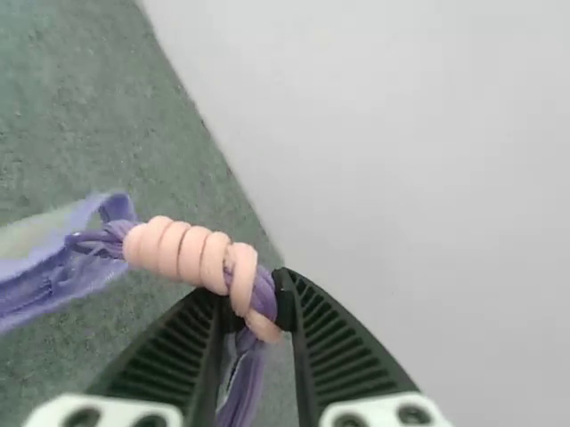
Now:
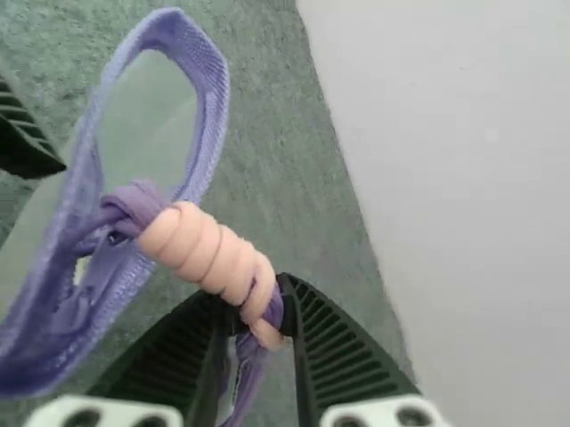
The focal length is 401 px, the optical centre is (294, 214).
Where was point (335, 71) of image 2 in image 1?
[189, 61]
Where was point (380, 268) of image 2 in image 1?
[286, 261]
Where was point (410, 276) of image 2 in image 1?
[314, 264]
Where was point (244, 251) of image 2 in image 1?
moved
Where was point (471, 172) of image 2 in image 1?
[344, 150]
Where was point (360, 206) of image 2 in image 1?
[251, 202]
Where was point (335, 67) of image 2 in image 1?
[188, 56]
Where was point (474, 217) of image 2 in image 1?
[358, 196]
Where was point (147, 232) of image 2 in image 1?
moved
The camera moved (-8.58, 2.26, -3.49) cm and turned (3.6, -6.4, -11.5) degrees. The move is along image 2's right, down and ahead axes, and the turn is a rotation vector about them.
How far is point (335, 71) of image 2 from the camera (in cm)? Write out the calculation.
Same point in image 1: (189, 61)
Lens distortion: small
Without the rotation = (189, 61) rotated by (-3.6, 6.4, 11.5) degrees = (266, 79)
Disparity in x = 266 - 335 = -69 px
Pixels from centre = 266 - 294 = -28 px
Depth = (focal length * move right - pixels from centre * move ahead) / disparity = (401 * (-8.58) - (-28) * (-3.49)) / (-69) = (-3440.58 - 97.72) / (-69) = -3538.3 / (-69) = 51.3 cm
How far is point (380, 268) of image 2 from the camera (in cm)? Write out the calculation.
Same point in image 1: (286, 261)
Lens distortion: small
Without the rotation = (286, 261) rotated by (-3.6, 6.4, 11.5) degrees = (319, 289)
Disparity in x = 319 - 380 = -61 px
Pixels from centre = 319 - 294 = 25 px
Depth = (focal length * move right - pixels from centre * move ahead) / disparity = (401 * (-8.58) - 25 * (-3.49)) / (-61) = (-3440.58 - (-87.25)) / (-61) = -3353.33 / (-61) = 55.0 cm
